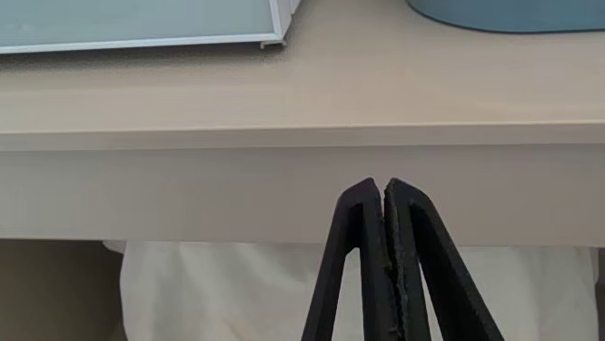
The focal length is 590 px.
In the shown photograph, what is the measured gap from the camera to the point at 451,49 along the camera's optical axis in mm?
424

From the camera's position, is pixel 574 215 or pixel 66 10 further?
pixel 66 10

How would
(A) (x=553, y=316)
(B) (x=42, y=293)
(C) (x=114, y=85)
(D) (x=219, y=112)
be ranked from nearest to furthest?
(D) (x=219, y=112)
(C) (x=114, y=85)
(A) (x=553, y=316)
(B) (x=42, y=293)

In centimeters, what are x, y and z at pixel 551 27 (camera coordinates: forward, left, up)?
(42.3, -17.9, 10.2)

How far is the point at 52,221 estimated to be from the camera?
45.7 cm

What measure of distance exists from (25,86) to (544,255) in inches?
18.09

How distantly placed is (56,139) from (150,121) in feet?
0.211

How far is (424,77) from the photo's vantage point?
1.295 feet

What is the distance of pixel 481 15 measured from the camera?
43.6 centimetres

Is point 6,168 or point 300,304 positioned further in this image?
point 300,304

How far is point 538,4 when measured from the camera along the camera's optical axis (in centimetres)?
41.6

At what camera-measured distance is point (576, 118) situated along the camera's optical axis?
1.093 ft

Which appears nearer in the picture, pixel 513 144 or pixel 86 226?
pixel 513 144

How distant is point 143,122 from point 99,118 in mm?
34

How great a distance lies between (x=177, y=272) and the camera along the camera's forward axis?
2.004 feet

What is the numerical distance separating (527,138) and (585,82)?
0.211 feet

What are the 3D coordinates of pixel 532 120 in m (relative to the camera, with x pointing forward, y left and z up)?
(0.337, -0.133, 0.029)

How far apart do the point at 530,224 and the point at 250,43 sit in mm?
248

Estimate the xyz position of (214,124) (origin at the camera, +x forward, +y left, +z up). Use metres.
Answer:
(0.375, 0.054, 0.028)

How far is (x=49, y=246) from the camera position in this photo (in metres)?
0.765

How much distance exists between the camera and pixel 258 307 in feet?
2.012

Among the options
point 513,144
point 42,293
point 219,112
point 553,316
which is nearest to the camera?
point 513,144

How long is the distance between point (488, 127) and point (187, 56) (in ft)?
0.776
